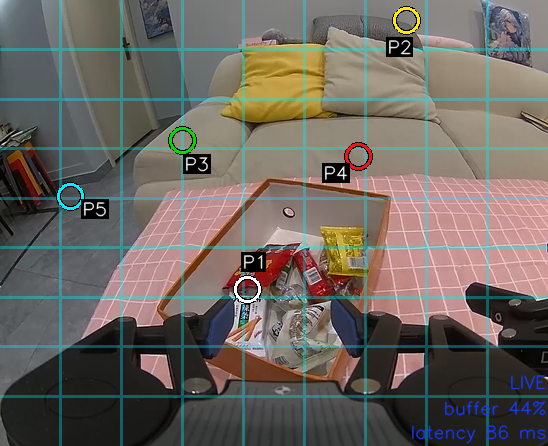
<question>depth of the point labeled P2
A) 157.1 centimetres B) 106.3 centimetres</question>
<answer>B</answer>
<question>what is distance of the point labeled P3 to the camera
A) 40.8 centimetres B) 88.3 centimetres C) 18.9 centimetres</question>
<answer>B</answer>
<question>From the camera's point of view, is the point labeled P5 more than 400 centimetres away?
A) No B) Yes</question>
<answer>A</answer>
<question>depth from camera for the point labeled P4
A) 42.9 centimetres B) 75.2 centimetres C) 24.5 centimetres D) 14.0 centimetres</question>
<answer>B</answer>
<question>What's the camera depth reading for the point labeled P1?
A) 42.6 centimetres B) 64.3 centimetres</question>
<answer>A</answer>
